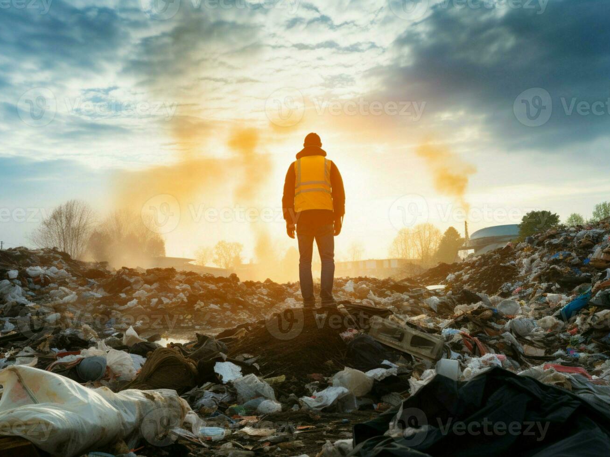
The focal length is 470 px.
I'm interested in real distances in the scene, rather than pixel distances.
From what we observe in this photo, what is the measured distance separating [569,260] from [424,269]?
2323cm

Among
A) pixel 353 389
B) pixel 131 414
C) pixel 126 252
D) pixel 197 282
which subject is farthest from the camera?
pixel 126 252

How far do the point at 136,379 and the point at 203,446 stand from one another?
1392mm

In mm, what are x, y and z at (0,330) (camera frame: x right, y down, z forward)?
(-5117, 1713, 8024)

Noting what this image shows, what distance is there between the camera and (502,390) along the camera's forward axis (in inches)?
85.1

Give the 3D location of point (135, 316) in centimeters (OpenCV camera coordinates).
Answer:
(-376, 197, 1054)

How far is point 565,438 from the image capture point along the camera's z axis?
192 centimetres

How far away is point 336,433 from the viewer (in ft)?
9.76

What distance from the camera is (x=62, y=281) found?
41.1ft

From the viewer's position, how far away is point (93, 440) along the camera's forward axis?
2172mm

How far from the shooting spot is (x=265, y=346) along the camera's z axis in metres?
5.06

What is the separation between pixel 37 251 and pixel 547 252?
16.0m

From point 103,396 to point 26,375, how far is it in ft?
1.21

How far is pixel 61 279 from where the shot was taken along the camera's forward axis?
12.7 metres

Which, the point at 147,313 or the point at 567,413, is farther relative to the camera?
the point at 147,313

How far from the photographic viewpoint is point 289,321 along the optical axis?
17.3ft

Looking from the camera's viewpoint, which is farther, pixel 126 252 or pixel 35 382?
pixel 126 252

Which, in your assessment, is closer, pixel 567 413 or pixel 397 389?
pixel 567 413

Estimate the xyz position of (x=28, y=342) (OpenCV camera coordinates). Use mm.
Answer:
(-3759, 1547, 6493)

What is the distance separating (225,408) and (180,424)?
86cm

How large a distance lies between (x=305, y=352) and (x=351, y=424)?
1.53 metres

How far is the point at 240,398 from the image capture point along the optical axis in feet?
12.7

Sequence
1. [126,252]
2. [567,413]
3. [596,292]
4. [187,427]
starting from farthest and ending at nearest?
[126,252], [596,292], [187,427], [567,413]
